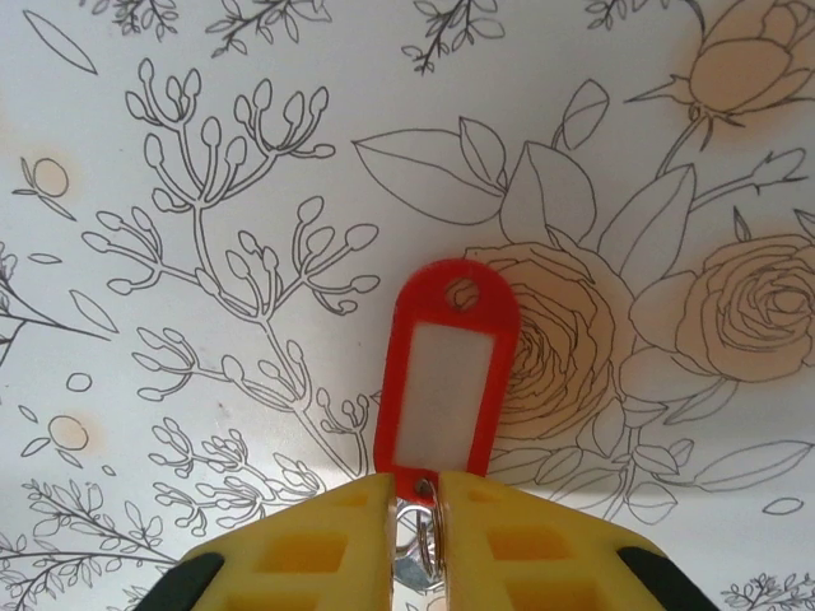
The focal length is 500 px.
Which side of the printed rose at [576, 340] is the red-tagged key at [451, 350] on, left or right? left
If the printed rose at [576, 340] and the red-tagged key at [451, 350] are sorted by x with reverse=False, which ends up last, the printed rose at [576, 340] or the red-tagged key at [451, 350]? the printed rose
